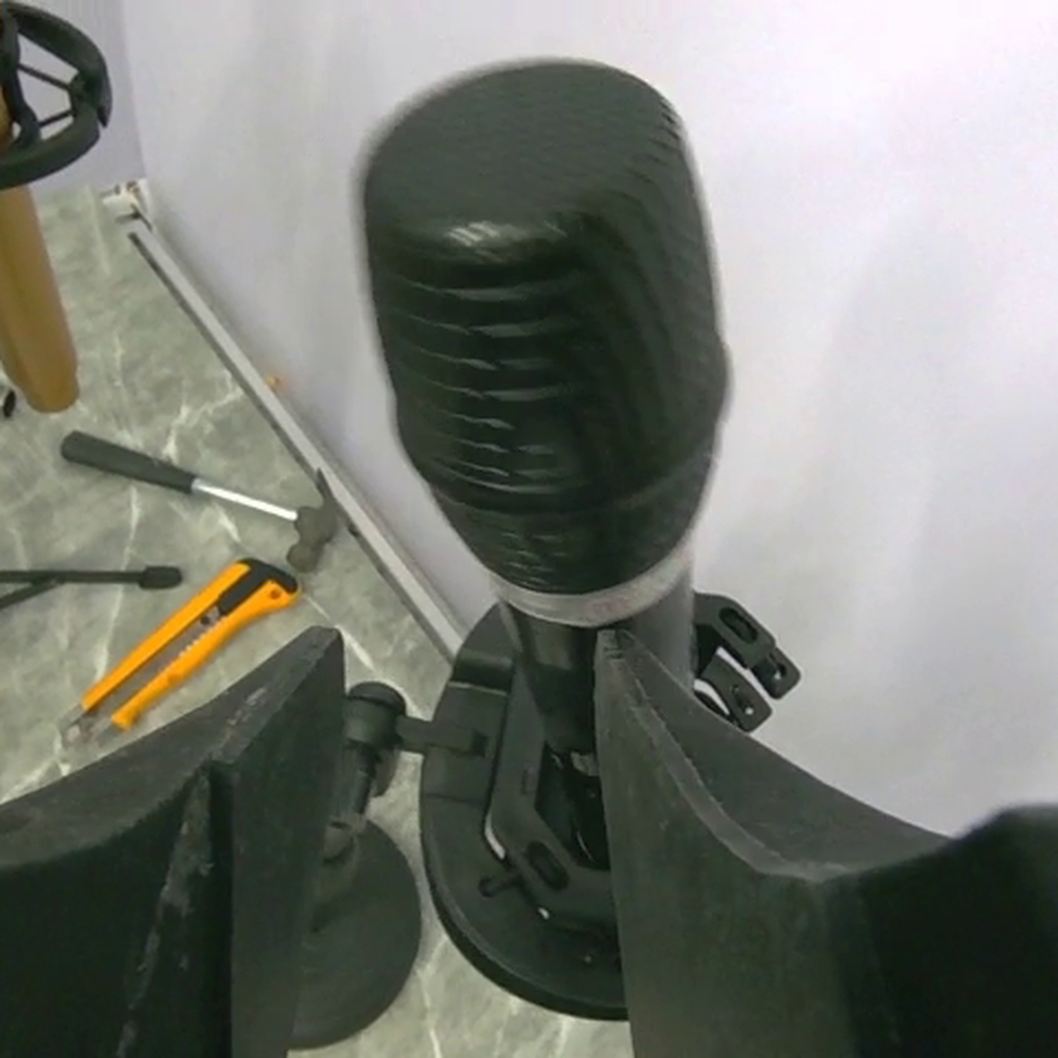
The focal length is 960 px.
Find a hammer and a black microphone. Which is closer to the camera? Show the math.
Hammer: pixel (95, 452), depth ~ 56.1 cm
Black microphone: pixel (538, 247), depth ~ 9.8 cm
Comparison: 9.8 < 56.1
Closer to the camera: black microphone
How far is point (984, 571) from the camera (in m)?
0.287
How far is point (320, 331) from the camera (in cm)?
58.2
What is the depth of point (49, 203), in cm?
66.9
